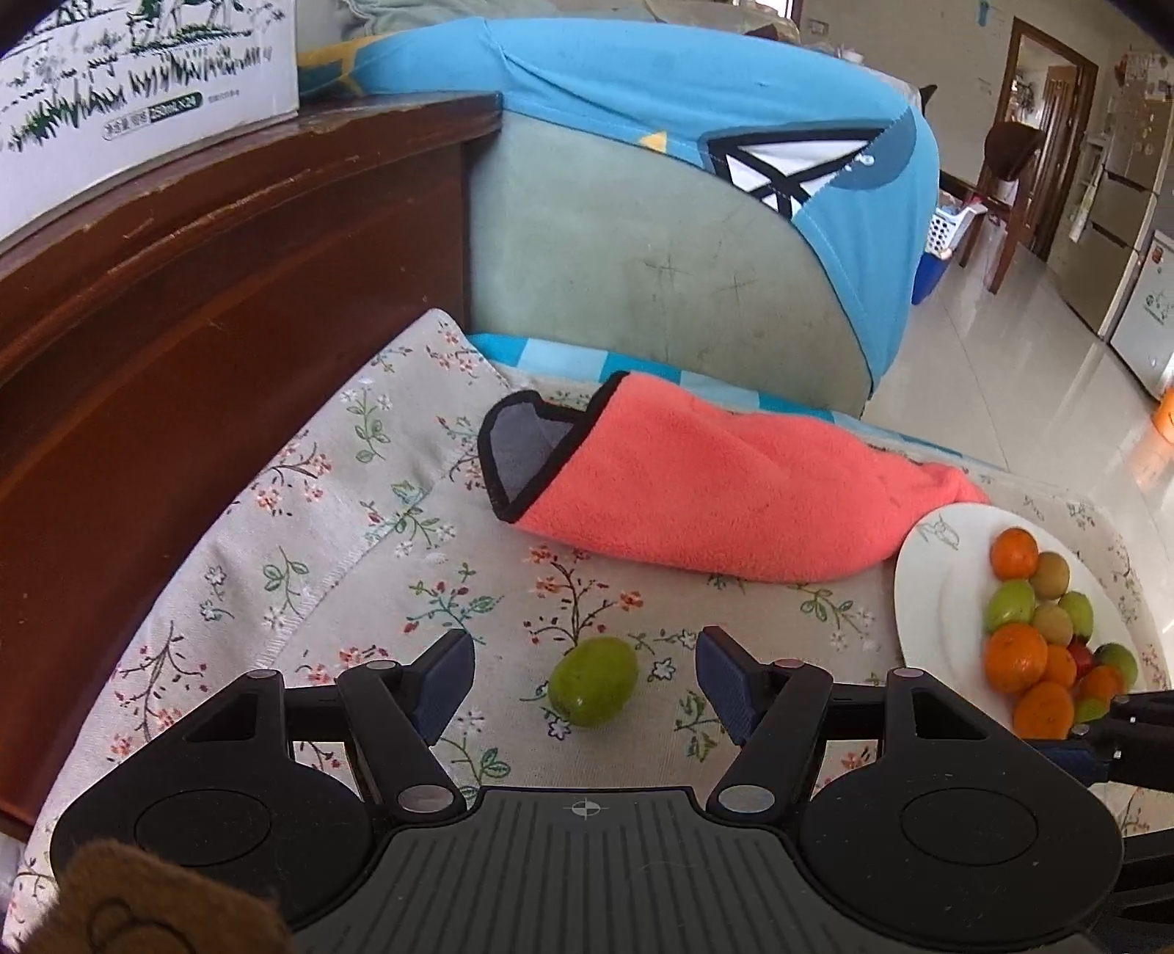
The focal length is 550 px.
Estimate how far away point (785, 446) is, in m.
0.28
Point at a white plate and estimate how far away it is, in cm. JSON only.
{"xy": [936, 588], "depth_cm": 24.0}
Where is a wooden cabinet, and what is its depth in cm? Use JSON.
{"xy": [184, 294], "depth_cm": 15.7}
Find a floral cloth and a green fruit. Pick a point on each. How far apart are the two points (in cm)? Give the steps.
Floral cloth: pixel (382, 529), depth ≈ 25.3 cm
Green fruit: pixel (593, 681), depth ≈ 18.5 cm
Difference across the image ≈ 11.3 cm
Depth difference = 25.3 - 18.5 = 6.8 cm
Straight-line distance = √(difference across the image² + depth difference²) = √(11.3² + 6.8²) = 13.2 cm
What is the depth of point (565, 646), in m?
0.22
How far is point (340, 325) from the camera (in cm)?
26.3
